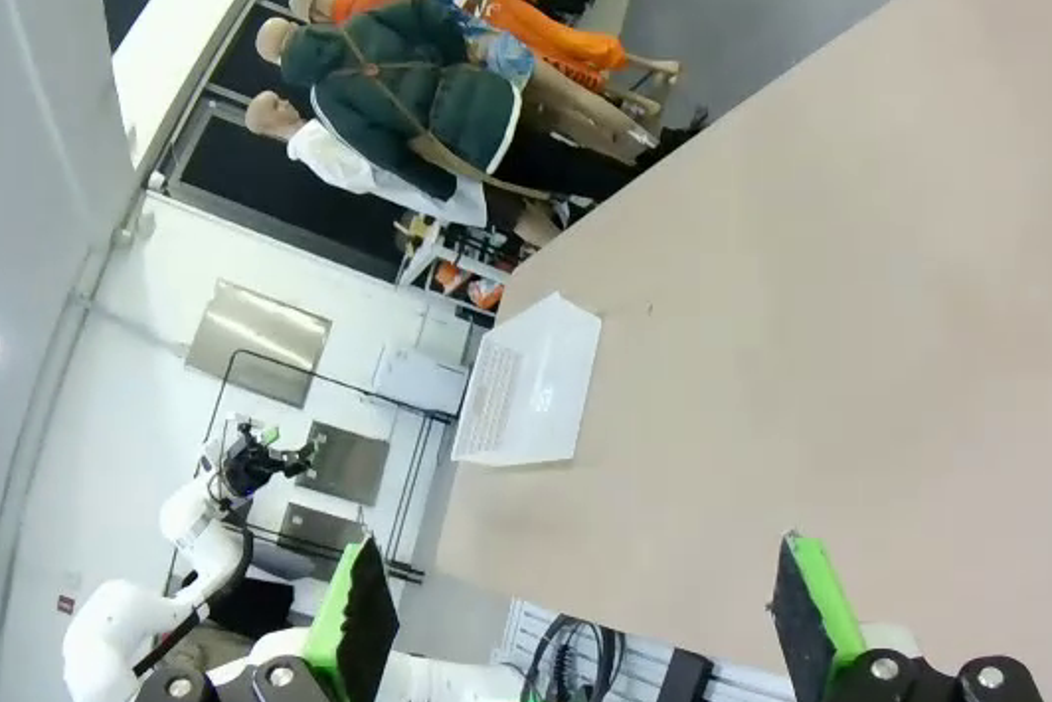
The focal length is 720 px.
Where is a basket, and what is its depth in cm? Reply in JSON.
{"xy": [528, 382], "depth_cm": 109.5}
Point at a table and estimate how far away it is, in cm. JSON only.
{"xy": [890, 319], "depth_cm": 49.8}
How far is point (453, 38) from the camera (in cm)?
230.4
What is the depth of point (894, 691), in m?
0.085
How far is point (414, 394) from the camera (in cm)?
429.7
